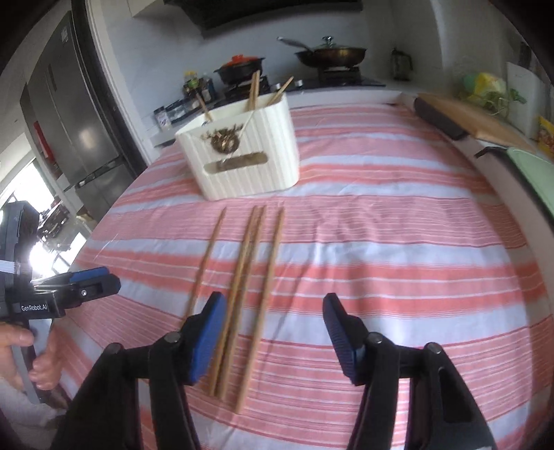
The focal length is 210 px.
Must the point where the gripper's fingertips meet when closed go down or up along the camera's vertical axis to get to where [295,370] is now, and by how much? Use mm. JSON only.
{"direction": "down", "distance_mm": 65}

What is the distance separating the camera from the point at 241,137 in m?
0.243

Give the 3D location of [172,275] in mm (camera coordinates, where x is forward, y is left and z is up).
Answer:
(241, 125, -45)

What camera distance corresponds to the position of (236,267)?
0.226 metres

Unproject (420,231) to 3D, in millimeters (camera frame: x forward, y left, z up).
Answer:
(194, -163, 9)

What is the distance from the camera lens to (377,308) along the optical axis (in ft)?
0.511

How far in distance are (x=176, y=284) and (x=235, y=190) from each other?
0.526ft

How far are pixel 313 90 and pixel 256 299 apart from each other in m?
0.705

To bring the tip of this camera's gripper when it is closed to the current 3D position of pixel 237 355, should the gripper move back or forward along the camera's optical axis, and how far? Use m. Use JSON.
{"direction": "forward", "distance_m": 0.030}

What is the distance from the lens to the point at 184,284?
0.737ft

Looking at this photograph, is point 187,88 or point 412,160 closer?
point 412,160

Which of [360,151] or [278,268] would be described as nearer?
[278,268]

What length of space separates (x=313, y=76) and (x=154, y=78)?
2.780 ft

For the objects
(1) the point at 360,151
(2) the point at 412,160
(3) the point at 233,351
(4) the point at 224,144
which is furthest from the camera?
(1) the point at 360,151

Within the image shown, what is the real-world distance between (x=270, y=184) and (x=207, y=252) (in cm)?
12.8

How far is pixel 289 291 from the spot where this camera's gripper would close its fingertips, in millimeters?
65

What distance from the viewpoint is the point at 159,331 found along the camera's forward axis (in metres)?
0.188

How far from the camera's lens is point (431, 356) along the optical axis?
0.188ft

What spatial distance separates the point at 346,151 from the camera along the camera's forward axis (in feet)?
1.096

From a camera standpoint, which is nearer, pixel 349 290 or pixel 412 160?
pixel 349 290

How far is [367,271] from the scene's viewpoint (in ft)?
0.599

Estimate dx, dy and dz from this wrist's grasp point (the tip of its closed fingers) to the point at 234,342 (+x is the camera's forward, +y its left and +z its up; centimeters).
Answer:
(3.7, 3.5, -5.2)

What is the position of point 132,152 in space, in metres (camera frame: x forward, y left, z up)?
(0.752, 0.641, 0.395)

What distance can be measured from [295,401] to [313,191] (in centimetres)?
24.8

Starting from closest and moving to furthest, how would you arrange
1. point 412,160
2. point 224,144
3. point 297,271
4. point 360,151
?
point 297,271, point 224,144, point 412,160, point 360,151

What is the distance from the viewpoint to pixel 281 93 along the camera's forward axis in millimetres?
278

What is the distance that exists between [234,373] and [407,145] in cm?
44.0
